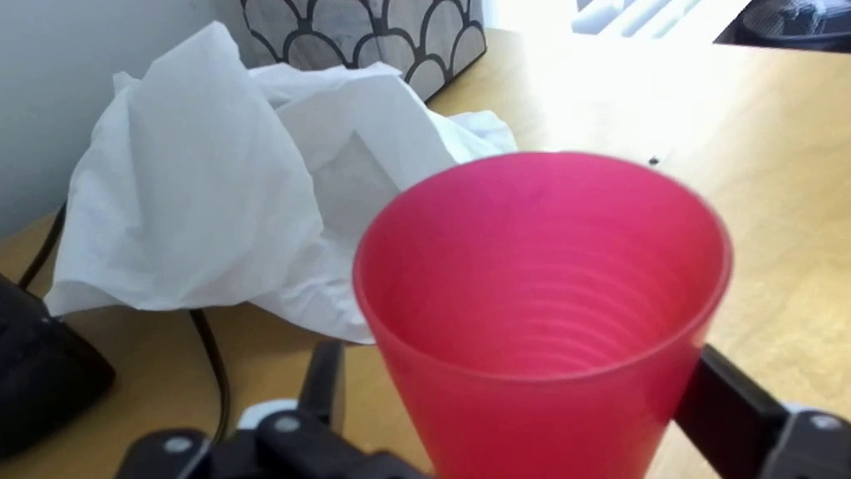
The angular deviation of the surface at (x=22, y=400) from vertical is 8 degrees.
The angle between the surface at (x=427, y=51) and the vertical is 3 degrees.
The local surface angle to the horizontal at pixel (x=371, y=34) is 85 degrees.
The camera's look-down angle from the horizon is 37 degrees.
